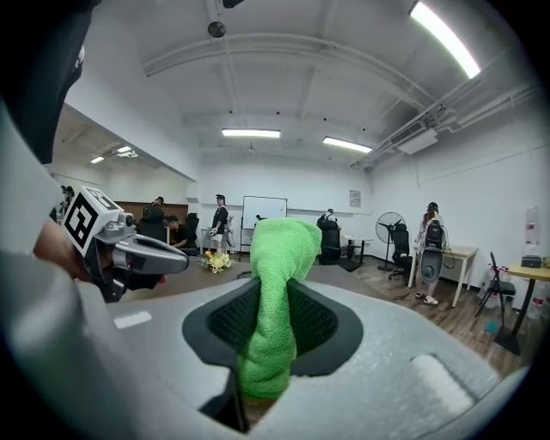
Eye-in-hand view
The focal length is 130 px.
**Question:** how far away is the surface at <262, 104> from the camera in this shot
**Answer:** approximately 213cm

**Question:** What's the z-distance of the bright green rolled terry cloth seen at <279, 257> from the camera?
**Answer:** approximately 10cm

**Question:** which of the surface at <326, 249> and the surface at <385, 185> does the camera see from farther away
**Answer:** the surface at <385, 185>

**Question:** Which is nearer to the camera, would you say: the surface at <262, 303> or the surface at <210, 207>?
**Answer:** the surface at <262, 303>

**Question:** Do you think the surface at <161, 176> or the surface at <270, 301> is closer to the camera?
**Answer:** the surface at <270, 301>

